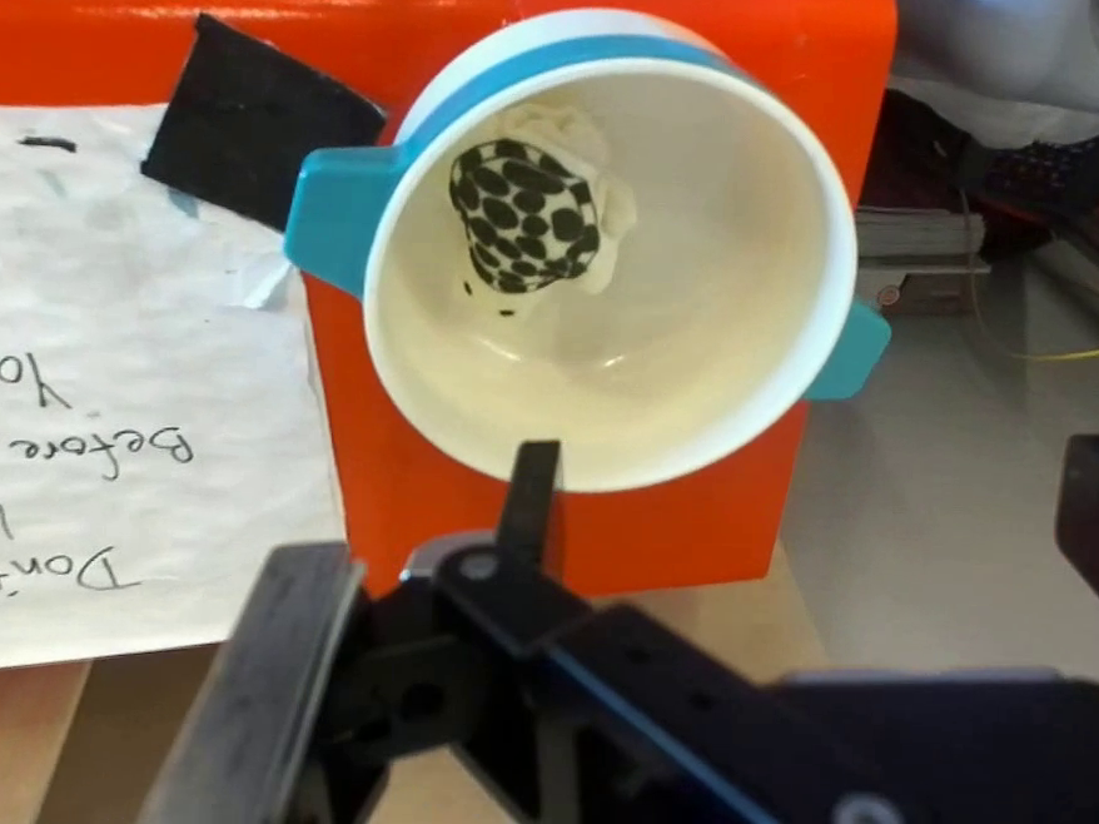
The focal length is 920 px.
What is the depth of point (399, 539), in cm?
34.2
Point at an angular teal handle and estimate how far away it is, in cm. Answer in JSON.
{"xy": [348, 180], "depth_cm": 20.4}
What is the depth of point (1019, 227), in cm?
123.8
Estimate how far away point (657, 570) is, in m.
0.380
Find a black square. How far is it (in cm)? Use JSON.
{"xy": [259, 108], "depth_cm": 24.3}
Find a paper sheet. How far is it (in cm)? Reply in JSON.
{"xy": [93, 462], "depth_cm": 29.7}
